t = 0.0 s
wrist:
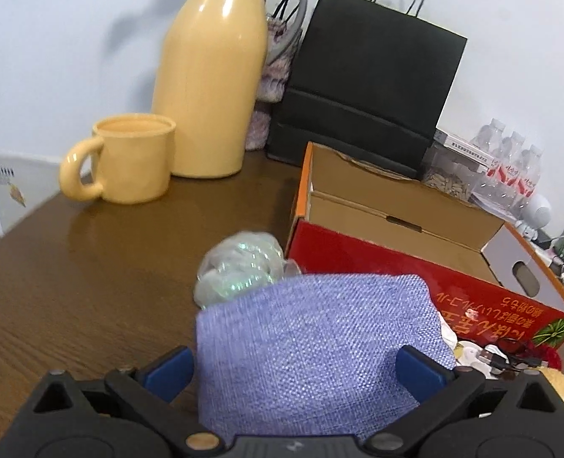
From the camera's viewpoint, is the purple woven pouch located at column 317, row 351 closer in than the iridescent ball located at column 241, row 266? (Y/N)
Y.
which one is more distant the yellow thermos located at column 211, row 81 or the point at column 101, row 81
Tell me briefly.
The point at column 101, row 81 is the farther one.
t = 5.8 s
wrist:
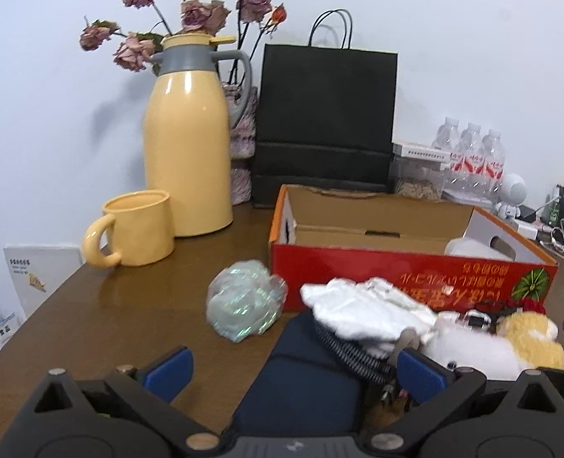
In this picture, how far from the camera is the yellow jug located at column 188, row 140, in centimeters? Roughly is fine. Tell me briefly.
Roughly 42 cm from the viewpoint.
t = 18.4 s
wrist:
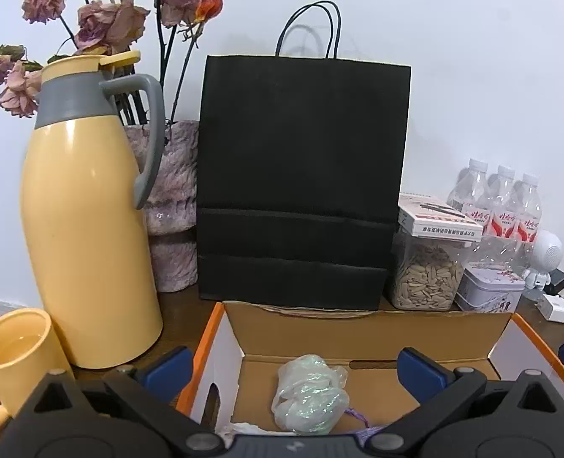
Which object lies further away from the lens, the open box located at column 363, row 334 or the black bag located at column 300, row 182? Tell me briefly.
The black bag is the farther one.
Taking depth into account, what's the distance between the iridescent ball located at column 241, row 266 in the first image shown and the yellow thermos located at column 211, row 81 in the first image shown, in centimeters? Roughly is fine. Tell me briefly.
That's roughly 26 cm.
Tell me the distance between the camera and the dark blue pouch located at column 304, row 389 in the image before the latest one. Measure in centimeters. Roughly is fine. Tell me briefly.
Looks like 16 cm.
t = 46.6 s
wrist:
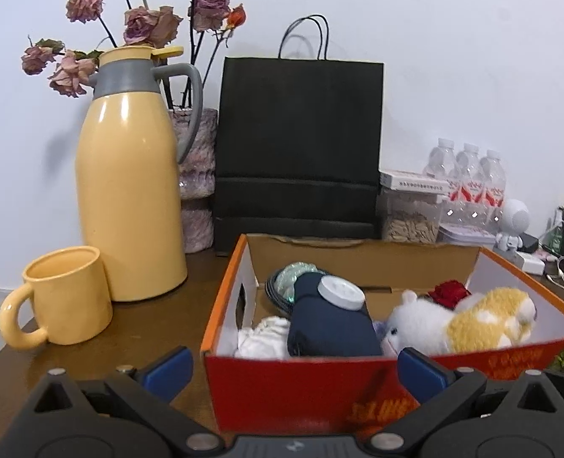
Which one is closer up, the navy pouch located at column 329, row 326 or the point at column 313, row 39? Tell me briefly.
I'd say the navy pouch located at column 329, row 326.
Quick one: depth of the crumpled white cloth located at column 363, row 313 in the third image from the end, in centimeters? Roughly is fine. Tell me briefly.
The depth is 20 cm.
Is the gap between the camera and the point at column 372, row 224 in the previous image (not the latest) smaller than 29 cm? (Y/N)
N.
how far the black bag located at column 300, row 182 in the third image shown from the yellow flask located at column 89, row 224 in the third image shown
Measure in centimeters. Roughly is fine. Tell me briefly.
Roughly 24 cm in a straight line.
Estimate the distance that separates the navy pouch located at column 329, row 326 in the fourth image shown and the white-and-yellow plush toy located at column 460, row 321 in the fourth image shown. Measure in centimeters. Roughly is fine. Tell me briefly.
The distance is about 10 cm.
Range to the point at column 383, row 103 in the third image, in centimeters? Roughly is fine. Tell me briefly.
Close to 34 cm.
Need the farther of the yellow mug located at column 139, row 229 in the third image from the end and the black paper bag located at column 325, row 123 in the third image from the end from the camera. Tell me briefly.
The black paper bag is farther.
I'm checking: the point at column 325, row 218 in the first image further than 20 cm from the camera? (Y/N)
Y.
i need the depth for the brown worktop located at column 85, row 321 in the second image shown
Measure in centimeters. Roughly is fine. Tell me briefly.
Estimated at 26 cm.
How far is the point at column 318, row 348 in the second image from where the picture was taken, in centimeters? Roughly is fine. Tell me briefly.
Estimated at 20 cm.
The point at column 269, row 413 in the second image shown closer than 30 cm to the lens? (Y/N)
Y.
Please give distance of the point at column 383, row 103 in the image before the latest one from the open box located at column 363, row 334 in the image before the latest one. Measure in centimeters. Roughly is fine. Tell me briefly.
I get 26 cm.
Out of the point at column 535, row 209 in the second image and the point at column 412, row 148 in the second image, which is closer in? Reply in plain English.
Looks like the point at column 412, row 148 in the second image.
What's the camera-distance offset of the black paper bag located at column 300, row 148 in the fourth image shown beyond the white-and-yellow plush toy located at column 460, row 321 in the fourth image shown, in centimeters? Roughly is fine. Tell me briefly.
Depth difference is 27 cm.
